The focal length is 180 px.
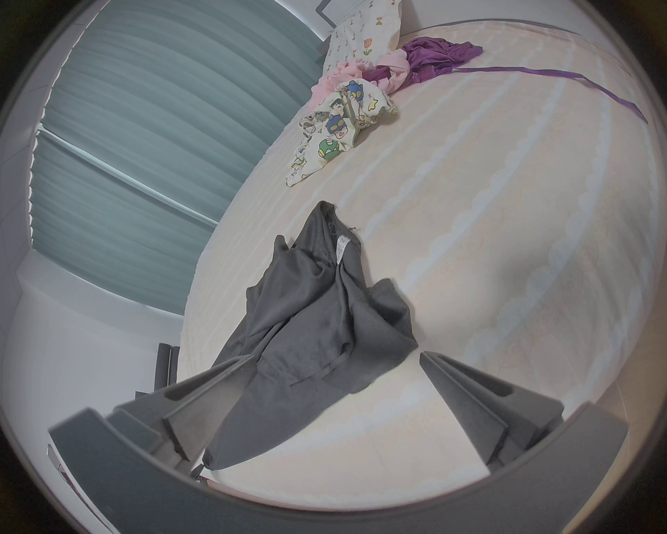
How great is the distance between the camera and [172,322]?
1835mm

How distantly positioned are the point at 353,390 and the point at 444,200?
0.625ft

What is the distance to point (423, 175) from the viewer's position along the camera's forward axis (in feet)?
0.568

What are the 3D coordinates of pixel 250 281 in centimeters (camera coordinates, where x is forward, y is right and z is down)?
(36.2, -17.4, 3.2)

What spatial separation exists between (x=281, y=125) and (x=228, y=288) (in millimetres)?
1414

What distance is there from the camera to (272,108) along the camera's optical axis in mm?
1081

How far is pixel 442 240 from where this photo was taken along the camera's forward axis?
140mm

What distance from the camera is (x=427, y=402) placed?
0.101 meters

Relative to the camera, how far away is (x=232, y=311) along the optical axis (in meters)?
0.380

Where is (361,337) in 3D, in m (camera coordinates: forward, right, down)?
(0.137, 0.023, 0.056)

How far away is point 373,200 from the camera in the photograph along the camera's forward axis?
211mm

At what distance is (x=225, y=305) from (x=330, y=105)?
50.3cm

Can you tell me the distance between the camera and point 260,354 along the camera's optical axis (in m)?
0.234

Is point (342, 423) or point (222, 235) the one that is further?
point (222, 235)

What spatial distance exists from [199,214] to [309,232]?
1.691 m

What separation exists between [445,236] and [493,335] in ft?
0.284

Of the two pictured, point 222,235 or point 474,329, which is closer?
point 474,329

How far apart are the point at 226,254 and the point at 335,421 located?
64.7cm

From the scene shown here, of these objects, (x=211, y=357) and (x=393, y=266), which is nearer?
(x=393, y=266)

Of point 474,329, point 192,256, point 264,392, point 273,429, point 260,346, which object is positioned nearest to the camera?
point 474,329

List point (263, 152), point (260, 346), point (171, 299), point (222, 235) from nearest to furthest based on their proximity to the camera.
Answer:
point (260, 346)
point (222, 235)
point (263, 152)
point (171, 299)

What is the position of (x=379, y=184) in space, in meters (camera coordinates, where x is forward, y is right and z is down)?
(0.213, 0.059, -0.104)

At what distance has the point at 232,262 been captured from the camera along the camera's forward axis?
0.520 meters
